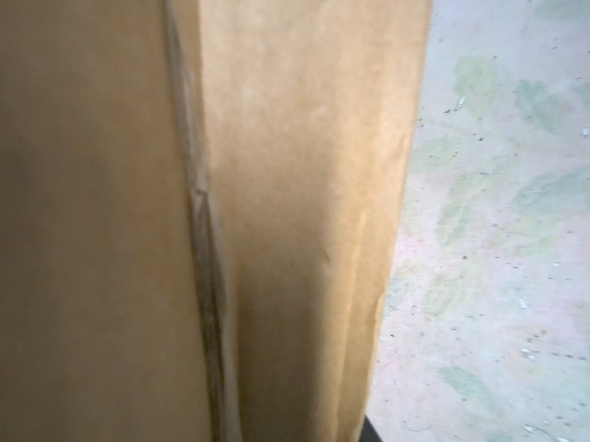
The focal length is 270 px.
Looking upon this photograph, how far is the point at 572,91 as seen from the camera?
0.200 metres

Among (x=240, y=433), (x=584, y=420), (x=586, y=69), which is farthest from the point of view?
(x=586, y=69)

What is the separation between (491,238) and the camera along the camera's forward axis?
0.670ft

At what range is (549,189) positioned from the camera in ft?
0.639

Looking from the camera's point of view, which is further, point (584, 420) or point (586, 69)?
point (586, 69)

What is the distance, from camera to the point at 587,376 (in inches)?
6.62

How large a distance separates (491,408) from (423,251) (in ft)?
0.373

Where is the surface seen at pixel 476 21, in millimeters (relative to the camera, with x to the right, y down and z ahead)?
(146, -149, 237)

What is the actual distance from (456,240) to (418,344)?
0.084 meters

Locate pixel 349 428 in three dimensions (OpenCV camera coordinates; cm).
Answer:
(1.5, 5.2, 6.7)

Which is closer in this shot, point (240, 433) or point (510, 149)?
point (240, 433)

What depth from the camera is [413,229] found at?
0.230 meters

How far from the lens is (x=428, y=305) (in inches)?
8.47

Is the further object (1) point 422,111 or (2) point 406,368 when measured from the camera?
(1) point 422,111

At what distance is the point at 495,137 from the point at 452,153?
0.029m

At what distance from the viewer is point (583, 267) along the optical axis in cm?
17.9

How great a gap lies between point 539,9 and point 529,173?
11.4 cm

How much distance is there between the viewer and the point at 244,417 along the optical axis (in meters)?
0.061

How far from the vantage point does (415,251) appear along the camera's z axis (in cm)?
22.7

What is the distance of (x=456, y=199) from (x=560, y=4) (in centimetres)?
14.1

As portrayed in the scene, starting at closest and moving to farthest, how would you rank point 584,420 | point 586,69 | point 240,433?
point 240,433 < point 584,420 < point 586,69

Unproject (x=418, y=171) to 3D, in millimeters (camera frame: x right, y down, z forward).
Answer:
(105, -38, 237)

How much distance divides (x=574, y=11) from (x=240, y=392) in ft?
1.011
